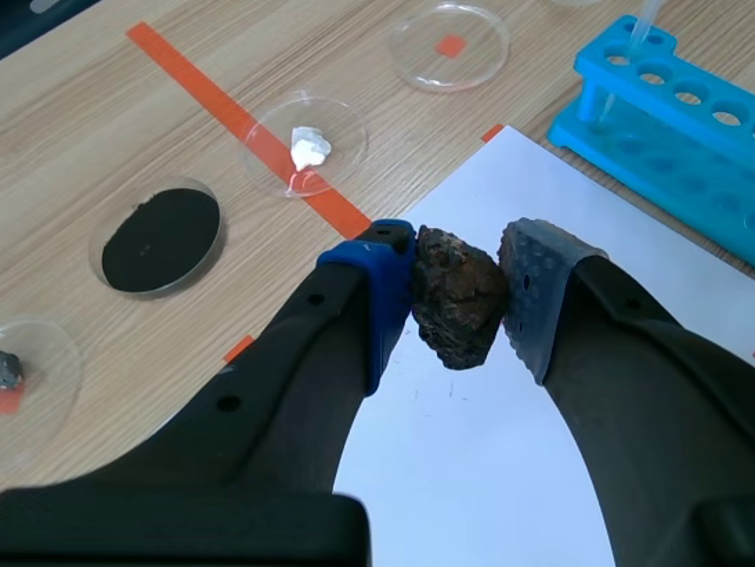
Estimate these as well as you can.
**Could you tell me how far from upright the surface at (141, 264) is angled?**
~88 deg

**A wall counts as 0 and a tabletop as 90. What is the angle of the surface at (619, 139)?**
~85 deg

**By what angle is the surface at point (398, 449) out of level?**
~1 deg

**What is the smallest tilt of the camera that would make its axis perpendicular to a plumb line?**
~63 deg

